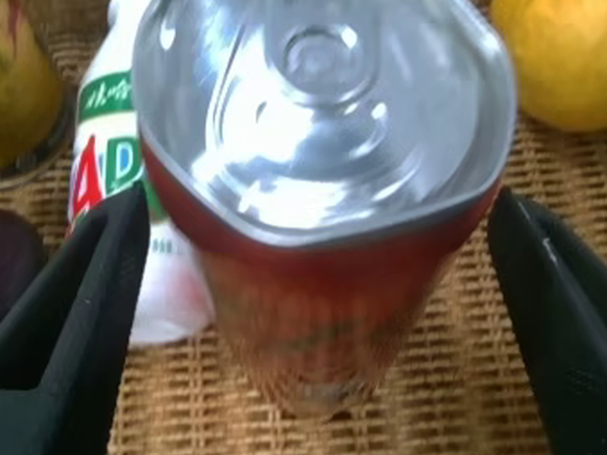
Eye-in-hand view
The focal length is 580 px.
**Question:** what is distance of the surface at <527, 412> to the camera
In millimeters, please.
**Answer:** The depth is 212 mm.

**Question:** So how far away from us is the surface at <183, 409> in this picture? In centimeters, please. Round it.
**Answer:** 21 cm from the camera.

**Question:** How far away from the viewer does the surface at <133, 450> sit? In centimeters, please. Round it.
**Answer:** Estimated at 20 cm.

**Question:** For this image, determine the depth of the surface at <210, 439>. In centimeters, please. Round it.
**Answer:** I'd estimate 21 cm.

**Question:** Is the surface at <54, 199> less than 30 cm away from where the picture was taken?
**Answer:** Yes.

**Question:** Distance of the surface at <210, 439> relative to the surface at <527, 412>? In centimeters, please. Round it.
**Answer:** 11 cm or so.

